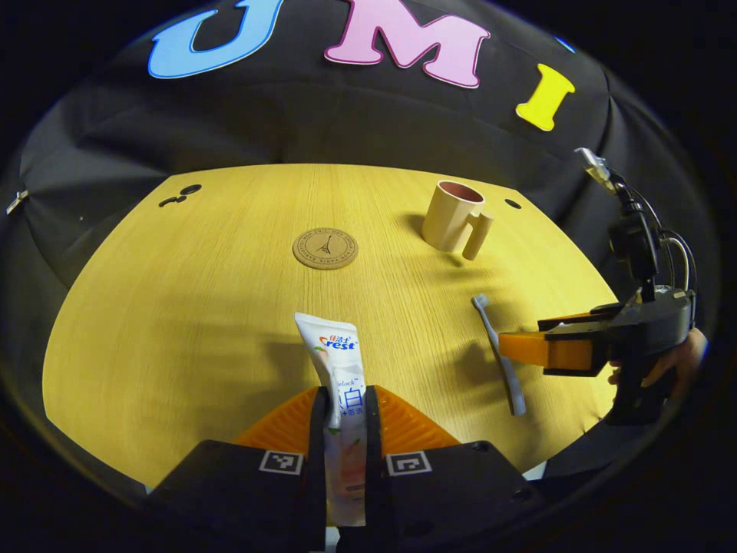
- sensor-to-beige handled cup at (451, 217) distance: 32.7 cm
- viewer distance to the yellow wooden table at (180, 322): 20.7 cm
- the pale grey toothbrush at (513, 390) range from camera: 20.3 cm
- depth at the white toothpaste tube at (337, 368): 12.6 cm
